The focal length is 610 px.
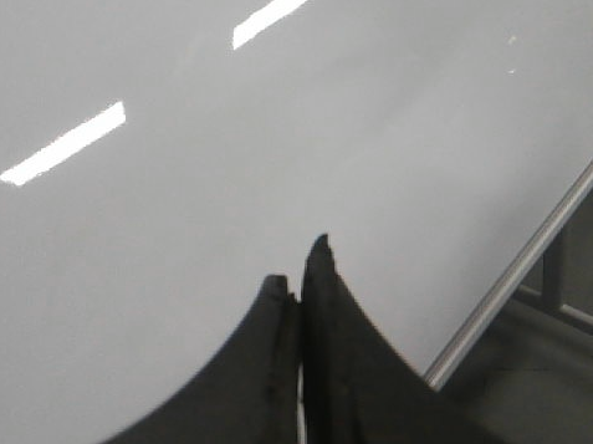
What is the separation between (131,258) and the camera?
354 millimetres

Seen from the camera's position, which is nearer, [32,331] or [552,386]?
[32,331]

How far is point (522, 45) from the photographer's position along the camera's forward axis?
1.748 feet

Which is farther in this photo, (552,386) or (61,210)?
(552,386)

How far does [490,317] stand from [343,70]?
22.5cm

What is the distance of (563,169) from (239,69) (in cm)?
32.5

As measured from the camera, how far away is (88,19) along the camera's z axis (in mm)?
349

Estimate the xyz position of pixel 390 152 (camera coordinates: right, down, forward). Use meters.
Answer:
(0.070, -0.052, 0.450)

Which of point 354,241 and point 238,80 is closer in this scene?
point 238,80

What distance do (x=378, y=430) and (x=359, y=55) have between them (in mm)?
401

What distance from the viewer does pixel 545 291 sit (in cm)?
129.1

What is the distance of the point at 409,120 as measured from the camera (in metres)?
0.461

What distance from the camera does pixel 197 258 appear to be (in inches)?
14.66

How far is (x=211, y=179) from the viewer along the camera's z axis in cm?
38.0

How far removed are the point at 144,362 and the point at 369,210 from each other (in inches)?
7.21

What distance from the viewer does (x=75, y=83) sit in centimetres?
34.4

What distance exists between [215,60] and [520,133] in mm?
283

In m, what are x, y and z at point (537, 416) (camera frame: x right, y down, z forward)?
(0.460, 0.368, 1.193)

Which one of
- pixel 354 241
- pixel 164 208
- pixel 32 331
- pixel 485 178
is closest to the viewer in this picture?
pixel 32 331

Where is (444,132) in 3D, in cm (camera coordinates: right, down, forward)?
(11.7, -7.1, 47.9)

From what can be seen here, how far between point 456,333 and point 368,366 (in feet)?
1.328

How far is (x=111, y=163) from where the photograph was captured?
351 mm

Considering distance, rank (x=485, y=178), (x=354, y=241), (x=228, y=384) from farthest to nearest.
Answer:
(x=485, y=178)
(x=354, y=241)
(x=228, y=384)
